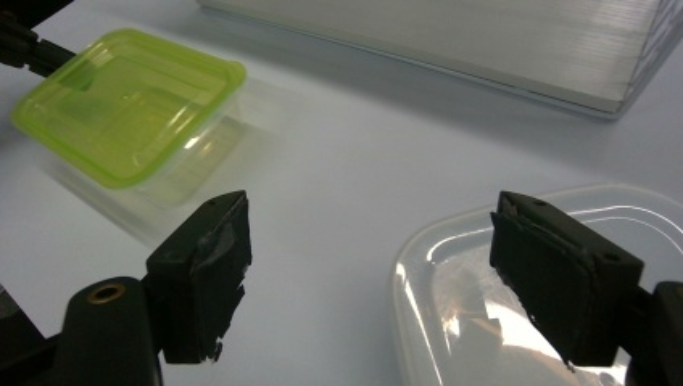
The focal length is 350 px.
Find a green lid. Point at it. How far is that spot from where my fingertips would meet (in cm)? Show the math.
Where the fingertips would meet: pixel (368, 213), depth ≈ 11.2 cm
Green lid: pixel (165, 82), depth ≈ 25.2 cm
Forward = object depth − fingertip depth = 25.2 − 11.2 = 14.0 cm
Right of the fingertips ≈ -13.6 cm
Down from the fingertips ≈ -8.6 cm
Distance = √(forward² + right² + down²) = √(14.0² + (-13.6)² + (-8.6)²) = 21.3 cm
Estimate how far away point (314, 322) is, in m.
0.187
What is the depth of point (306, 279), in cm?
20.0
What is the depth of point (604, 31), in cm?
23.9
